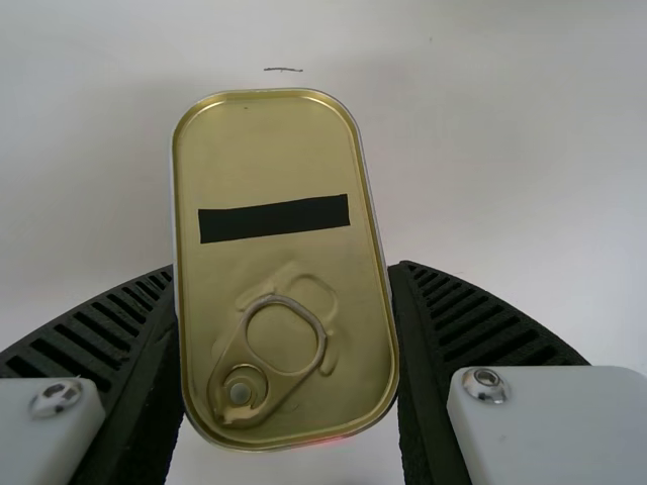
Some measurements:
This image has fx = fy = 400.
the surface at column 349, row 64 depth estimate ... 24 centimeters.
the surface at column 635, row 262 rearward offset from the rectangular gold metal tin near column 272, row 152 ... 15 centimeters.
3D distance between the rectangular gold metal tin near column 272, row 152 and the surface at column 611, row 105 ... 27 centimeters.
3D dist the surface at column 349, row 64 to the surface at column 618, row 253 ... 21 centimeters.
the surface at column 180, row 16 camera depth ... 23 centimeters.
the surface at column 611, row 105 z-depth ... 27 centimeters.
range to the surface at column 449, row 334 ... 9 centimeters.
